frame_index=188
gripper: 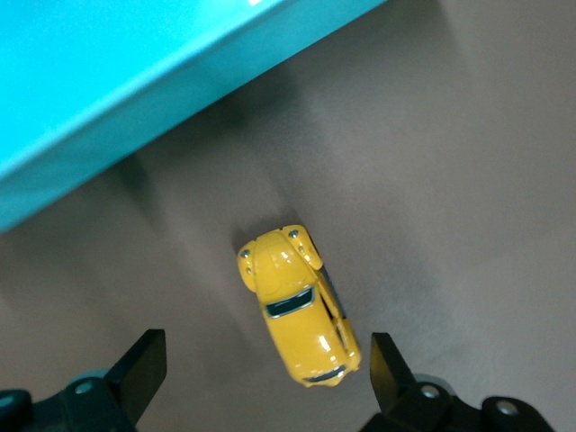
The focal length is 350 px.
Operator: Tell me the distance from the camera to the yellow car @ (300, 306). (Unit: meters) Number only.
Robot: 0.194
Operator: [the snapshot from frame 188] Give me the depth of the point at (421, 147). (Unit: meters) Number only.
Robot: 0.206
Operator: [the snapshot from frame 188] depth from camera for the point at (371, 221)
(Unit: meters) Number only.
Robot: 0.216
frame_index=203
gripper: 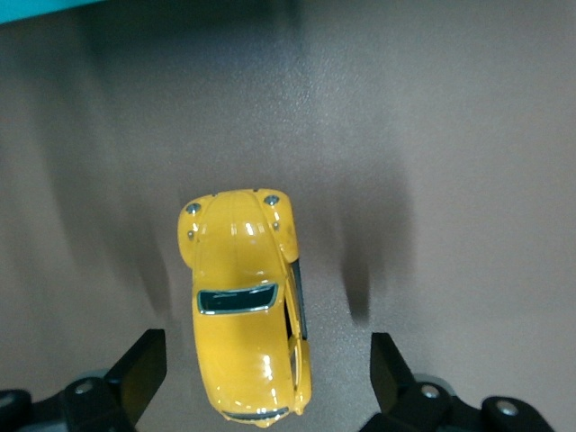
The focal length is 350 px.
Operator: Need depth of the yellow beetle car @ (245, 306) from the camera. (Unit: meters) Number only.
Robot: 0.123
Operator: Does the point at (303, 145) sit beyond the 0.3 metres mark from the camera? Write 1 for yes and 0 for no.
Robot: 0
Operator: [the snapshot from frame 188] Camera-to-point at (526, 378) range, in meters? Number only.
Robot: 0.233
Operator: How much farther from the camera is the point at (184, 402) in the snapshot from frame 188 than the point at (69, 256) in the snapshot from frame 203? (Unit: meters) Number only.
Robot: 0.089
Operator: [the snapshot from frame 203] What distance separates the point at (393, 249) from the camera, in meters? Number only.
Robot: 0.156
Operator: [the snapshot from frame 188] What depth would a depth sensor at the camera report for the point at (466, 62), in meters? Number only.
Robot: 0.195
